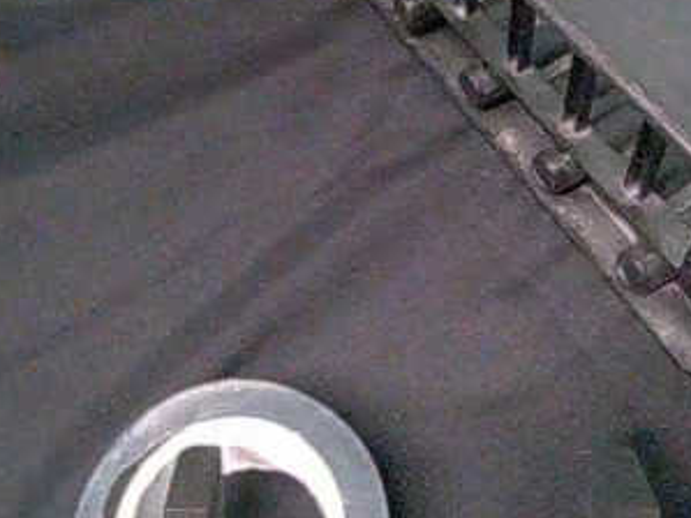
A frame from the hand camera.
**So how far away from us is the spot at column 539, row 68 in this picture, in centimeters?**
The spot at column 539, row 68 sits about 21.7 cm away.

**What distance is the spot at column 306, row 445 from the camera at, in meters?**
0.176 m.

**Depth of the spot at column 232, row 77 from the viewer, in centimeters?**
Close to 25.6 cm.

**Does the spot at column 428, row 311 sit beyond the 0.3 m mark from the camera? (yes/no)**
No

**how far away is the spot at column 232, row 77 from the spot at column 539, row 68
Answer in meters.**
Best guess: 0.088 m.

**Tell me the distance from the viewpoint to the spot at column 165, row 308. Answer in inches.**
Estimated at 8.7 in.

